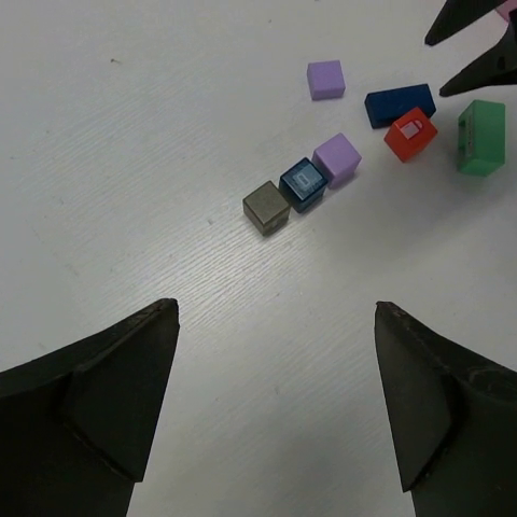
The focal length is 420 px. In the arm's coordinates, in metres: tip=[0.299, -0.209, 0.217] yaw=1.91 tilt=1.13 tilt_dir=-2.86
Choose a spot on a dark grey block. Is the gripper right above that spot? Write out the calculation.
Dark grey block: at (267, 209)
Where the gripper would land: (257, 342)
Offset right in the picture: about 0.005 m
Offset up in the picture: about 0.103 m
Picture right, in the arm's axes = (cos(yaw), sin(yaw)) = (cos(1.91), sin(1.91)) = (-0.333, 0.943)
Picture up, in the arm's axes = (-sin(yaw), cos(yaw)) = (-0.943, -0.333)
Move = offset right * picture right + offset up * picture up = 0.005 * (-0.333, 0.943) + 0.103 * (-0.943, -0.333) = (-0.099, -0.030) m
New position = tip + move = (0.299, -0.209) + (-0.099, -0.030) = (0.200, -0.239) m
Length of the move = sqrt((-0.099)^2 + (-0.030)^2) = 0.103 m
Lined up (within 0.02 m)? 0.103 >= 0.02, so no
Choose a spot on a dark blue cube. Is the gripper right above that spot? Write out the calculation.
Dark blue cube: at (303, 183)
Where the gripper would land: (257, 342)
Offset right in the picture: about 0.034 m
Offset up in the picture: about 0.126 m
Picture right, in the arm's axes = (cos(yaw), sin(yaw)) = (cos(1.91), sin(1.91)) = (-0.333, 0.943)
Picture up, in the arm's axes = (-sin(yaw), cos(yaw)) = (-0.943, -0.333)
Move = offset right * picture right + offset up * picture up = 0.034 * (-0.333, 0.943) + 0.126 * (-0.943, -0.333) = (-0.130, -0.010) m
New position = tip + move = (0.299, -0.209) + (-0.130, -0.010) = (0.169, -0.219) m
Length of the move = sqrt((-0.130)^2 + (-0.010)^2) = 0.130 m
Lined up (within 0.02 m)? 0.130 >= 0.02, so no
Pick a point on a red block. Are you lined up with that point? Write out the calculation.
Red block: at (413, 129)
Where the gripper would land: (257, 342)
Offset right in the picture: about 0.129 m
Offset up in the picture: about 0.179 m
Picture right, in the arm's axes = (cos(yaw), sin(yaw)) = (cos(1.91), sin(1.91)) = (-0.333, 0.943)
Picture up, in the arm's axes = (-sin(yaw), cos(yaw)) = (-0.943, -0.333)
Move = offset right * picture right + offset up * picture up = 0.129 * (-0.333, 0.943) + 0.179 * (-0.943, -0.333) = (-0.212, 0.062) m
New position = tip + move = (0.299, -0.209) + (-0.212, 0.062) = (0.087, -0.147) m
Length of the move = sqrt((-0.212)^2 + 0.062^2) = 0.221 m
Lined up (within 0.02 m)? 0.221 >= 0.02, so no
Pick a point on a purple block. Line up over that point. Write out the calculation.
Purple block: at (324, 74)
Where the gripper would land: (257, 342)
Offset right in the picture: about 0.055 m
Offset up in the picture: about 0.239 m
Picture right, in the arm's axes = (cos(yaw), sin(yaw)) = (cos(1.91), sin(1.91)) = (-0.333, 0.943)
Picture up, in the arm's axes = (-sin(yaw), cos(yaw)) = (-0.943, -0.333)
Move = offset right * picture right + offset up * picture up = 0.055 * (-0.333, 0.943) + 0.239 * (-0.943, -0.333) = (-0.244, -0.028) m
New position = tip + move = (0.299, -0.209) + (-0.244, -0.028) = (0.055, -0.237) m
Length of the move = sqrt((-0.244)^2 + (-0.028)^2) = 0.246 m
Lined up before the move (within 0.02 m)? 0.246 >= 0.02, so no
